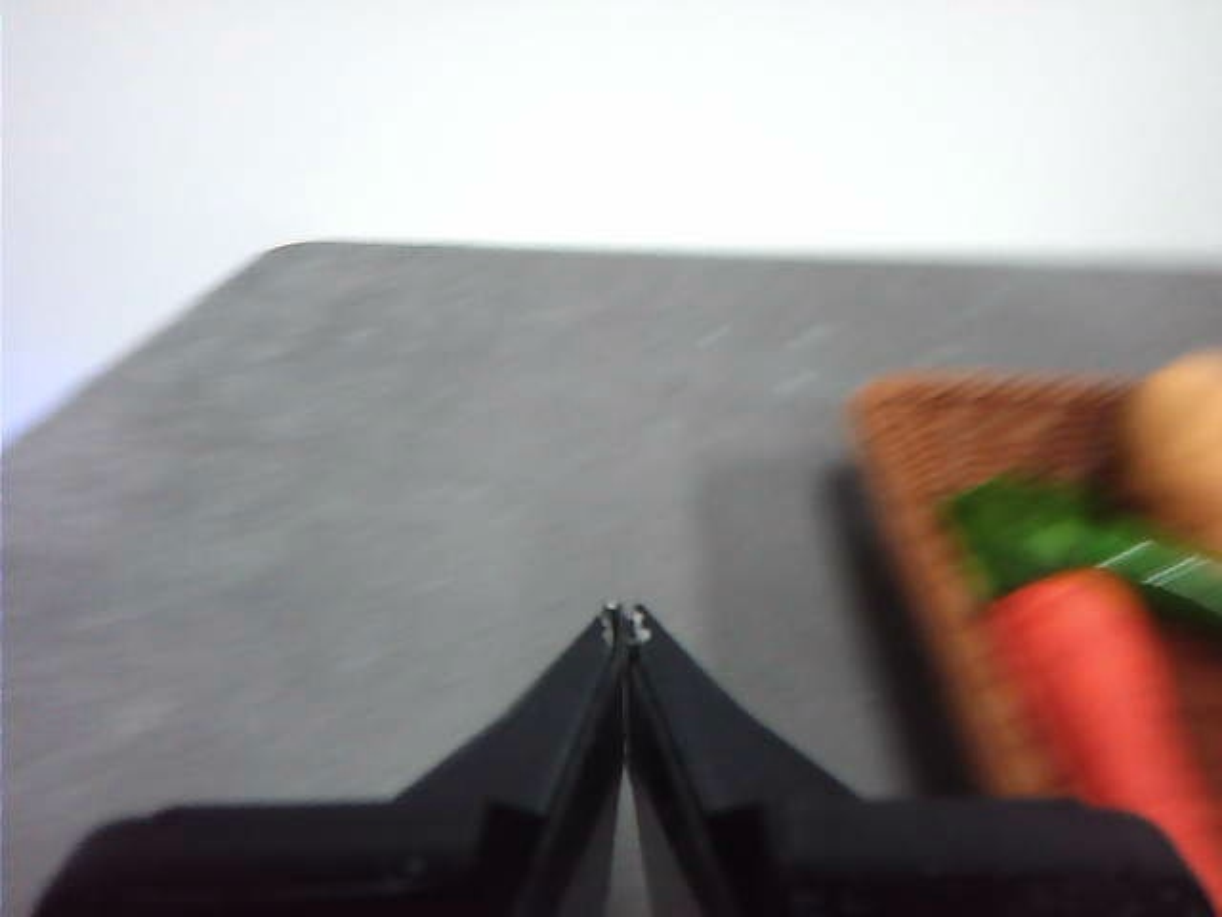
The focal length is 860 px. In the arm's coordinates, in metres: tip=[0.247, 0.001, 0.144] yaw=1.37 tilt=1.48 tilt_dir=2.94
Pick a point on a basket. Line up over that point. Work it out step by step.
Basket: pixel (917, 497)
Where the gripper would land: below the image
Offset right in the image ≈ 0.103 m
Offset up in the image ≈ 0.166 m
Image right, in the arm's axes = (cos(yaw), sin(yaw)) = (cos(1.37), sin(1.37)) = (0.199, 0.980)
Image up, in the arm's axes = (-sin(yaw), cos(yaw)) = (-0.980, 0.199)
Move = offset right × image right + offset up × image up = 0.103 × (0.199, 0.980) + 0.166 × (-0.980, 0.199) = (-0.142, 0.134) m
Target = tip + move = (0.247, 0.001) + (-0.142, 0.134) = (0.105, 0.135) m
Length of the move = √((-0.142)² + 0.134²) = 0.195 m
Lined up already (within 0.02 m)? 0.195 ≥ 0.02, so no
